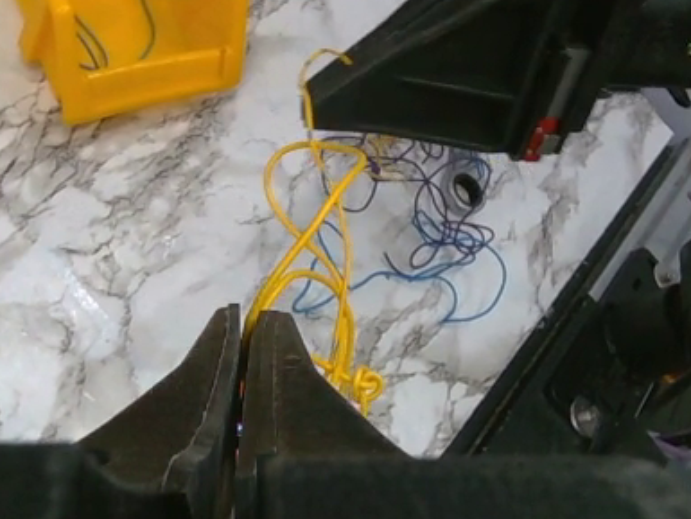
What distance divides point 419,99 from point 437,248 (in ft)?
0.831

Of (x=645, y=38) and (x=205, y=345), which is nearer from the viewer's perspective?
(x=205, y=345)

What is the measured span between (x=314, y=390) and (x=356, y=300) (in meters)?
0.370

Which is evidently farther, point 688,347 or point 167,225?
point 688,347

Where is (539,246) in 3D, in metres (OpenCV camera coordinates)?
(0.155, -0.011, 0.580)

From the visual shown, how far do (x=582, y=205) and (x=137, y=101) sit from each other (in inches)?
15.70

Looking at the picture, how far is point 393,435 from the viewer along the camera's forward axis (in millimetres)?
448

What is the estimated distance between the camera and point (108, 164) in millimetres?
410

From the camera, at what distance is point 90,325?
14.67 inches

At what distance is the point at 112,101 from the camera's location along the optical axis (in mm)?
392

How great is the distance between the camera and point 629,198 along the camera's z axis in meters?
0.667

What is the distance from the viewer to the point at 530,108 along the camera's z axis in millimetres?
273

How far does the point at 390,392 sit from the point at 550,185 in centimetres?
26.1

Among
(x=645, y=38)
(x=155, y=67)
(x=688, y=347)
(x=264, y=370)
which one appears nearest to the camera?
(x=264, y=370)

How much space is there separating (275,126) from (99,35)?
0.130m

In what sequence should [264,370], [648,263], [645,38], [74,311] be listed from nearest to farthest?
[264,370]
[645,38]
[74,311]
[648,263]

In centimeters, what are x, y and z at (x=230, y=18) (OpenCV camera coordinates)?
(-7.0, -14.6, 41.8)

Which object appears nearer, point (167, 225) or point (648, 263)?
point (167, 225)

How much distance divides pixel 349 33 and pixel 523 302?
25.0cm

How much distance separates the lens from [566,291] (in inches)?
22.77

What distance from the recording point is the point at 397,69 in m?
0.266

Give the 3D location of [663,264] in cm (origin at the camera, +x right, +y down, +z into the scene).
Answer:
(28.3, 0.4, 65.2)

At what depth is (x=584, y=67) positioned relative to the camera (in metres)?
0.259
